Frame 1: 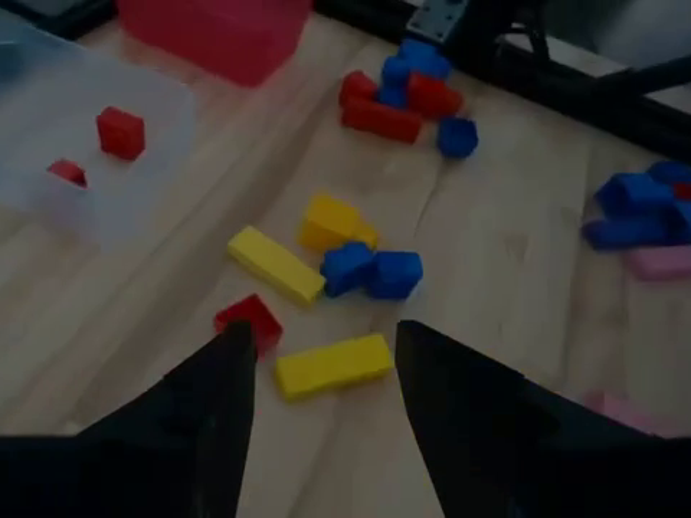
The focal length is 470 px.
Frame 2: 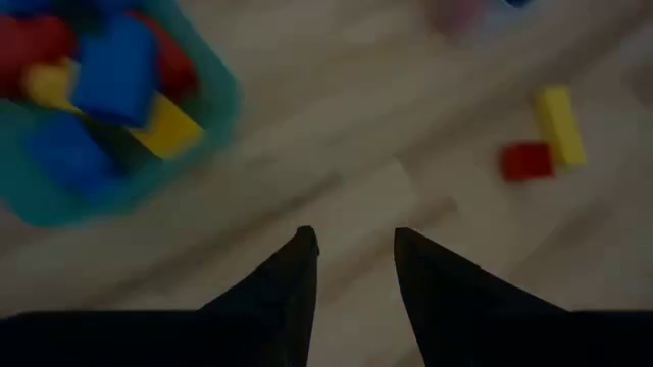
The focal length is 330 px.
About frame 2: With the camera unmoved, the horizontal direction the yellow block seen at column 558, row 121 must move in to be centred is left.
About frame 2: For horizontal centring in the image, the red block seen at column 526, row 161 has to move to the left.
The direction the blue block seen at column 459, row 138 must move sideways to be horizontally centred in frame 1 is left.
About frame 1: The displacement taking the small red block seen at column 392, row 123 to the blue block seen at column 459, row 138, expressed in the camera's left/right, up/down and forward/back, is 6.4 cm to the right, 1.6 cm down and 0.4 cm back.
